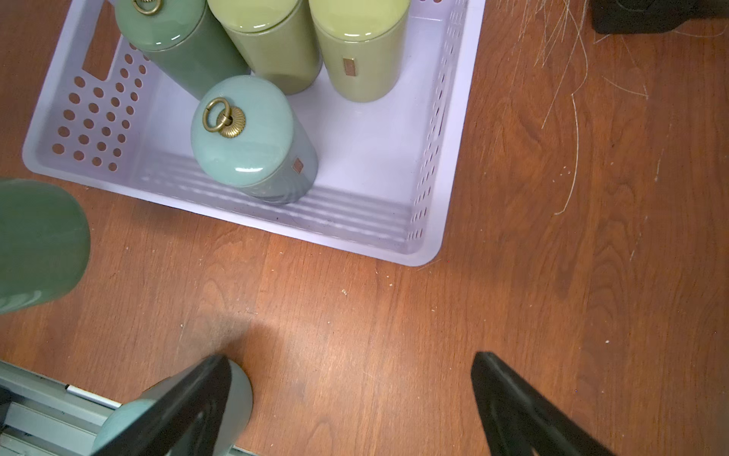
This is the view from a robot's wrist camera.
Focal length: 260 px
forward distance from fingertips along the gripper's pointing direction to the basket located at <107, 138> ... 20.0 cm.
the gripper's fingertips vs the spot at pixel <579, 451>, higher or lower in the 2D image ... Higher.
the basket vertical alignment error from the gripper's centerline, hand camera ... Up: 4.6 cm.
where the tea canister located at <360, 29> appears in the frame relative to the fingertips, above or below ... Above.
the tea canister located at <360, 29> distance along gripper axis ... 16.1 cm.
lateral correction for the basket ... Left: 24.9 cm.
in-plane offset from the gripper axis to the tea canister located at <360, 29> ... Right: 0.3 cm / up: 12.3 cm.
